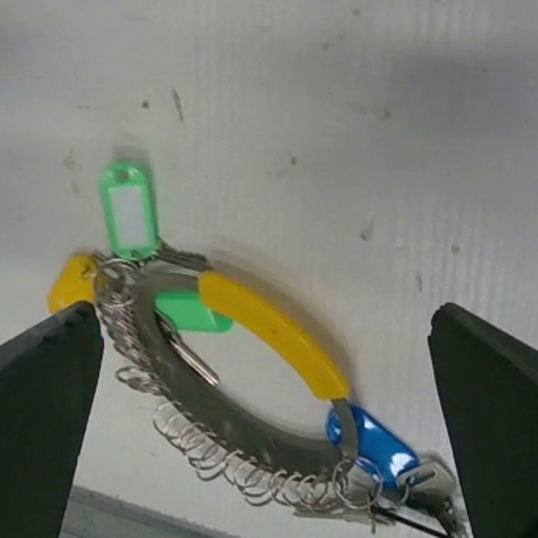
- the blue tag near (x=373, y=442) depth from viewpoint: 281mm.
- the green tag near (x=130, y=209) measured width: 23mm.
- viewer distance to the green tag near (x=130, y=209): 283mm.
- the green tag near (x=130, y=209) longest dimension: 47mm.
